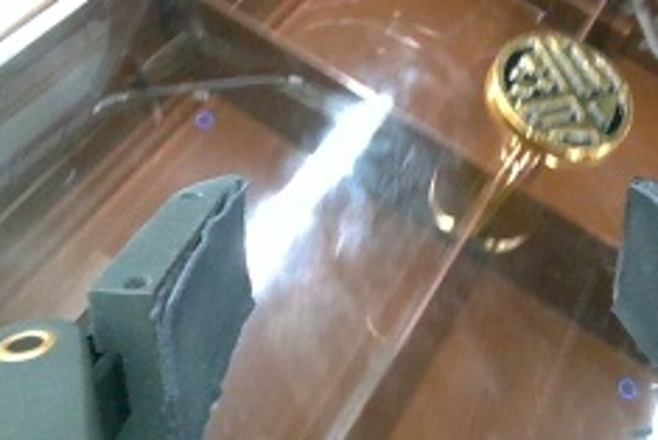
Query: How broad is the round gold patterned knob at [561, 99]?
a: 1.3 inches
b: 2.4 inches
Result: a
